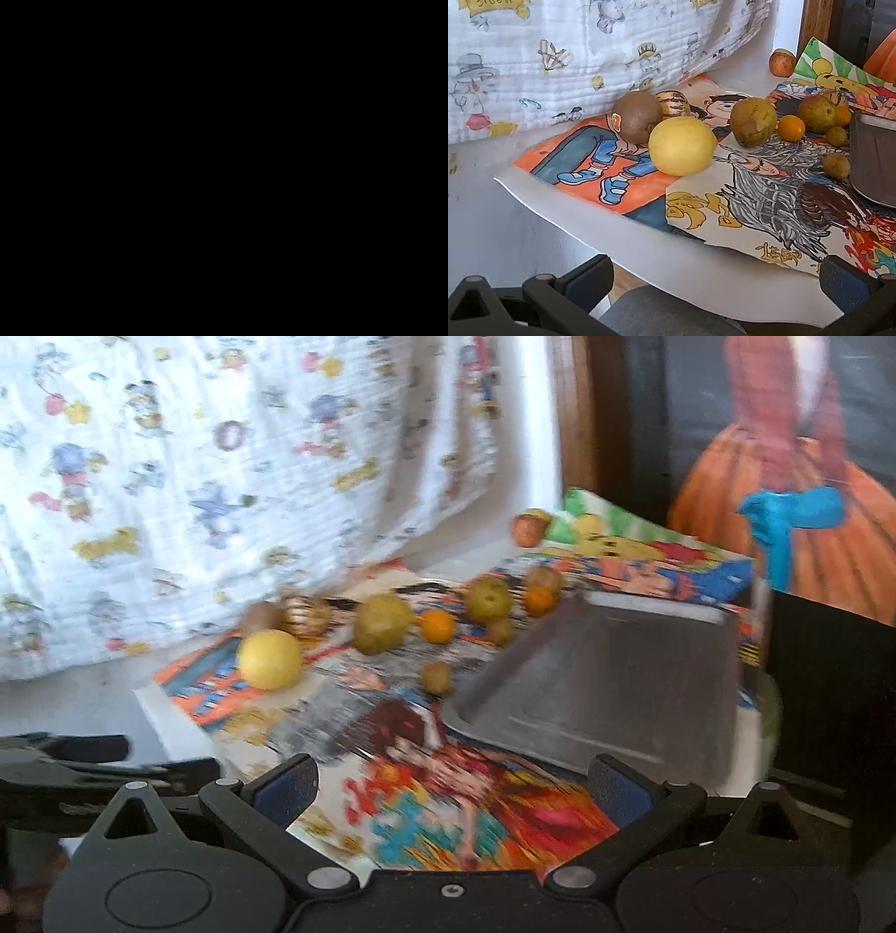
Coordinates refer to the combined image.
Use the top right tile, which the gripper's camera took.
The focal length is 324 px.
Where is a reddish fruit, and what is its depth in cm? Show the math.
Location: (781, 63)
Edge pixels: (768, 59), (794, 66)
Span in pixels = √((794 - 768)² + (66 - 59)²) = 27 px
Actual span ≈ 6.2 cm
Depth = focal length · actual span / span in pixels = 324 · 6.2 / 27 = 74.4 cm
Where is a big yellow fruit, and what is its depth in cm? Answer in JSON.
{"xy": [682, 146], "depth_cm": 27.5}
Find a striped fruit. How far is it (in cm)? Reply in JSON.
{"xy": [672, 102], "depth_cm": 35.9}
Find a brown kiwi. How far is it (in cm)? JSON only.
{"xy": [639, 122], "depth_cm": 32.2}
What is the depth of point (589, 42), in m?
0.283
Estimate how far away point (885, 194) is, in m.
0.312
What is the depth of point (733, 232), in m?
0.222
